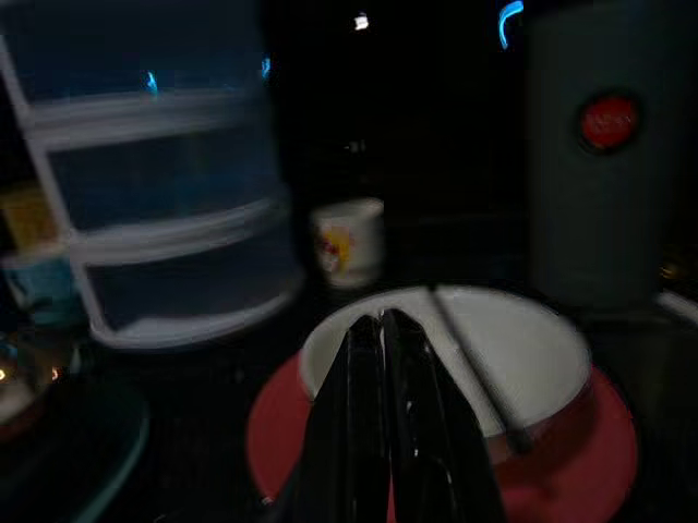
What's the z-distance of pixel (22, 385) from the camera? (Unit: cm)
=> 22.9
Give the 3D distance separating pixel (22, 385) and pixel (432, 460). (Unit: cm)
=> 25.2
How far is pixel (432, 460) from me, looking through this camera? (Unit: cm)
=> 6.3
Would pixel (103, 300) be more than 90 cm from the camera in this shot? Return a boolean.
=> false
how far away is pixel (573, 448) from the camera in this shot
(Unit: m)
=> 0.230
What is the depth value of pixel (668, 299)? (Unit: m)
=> 0.415
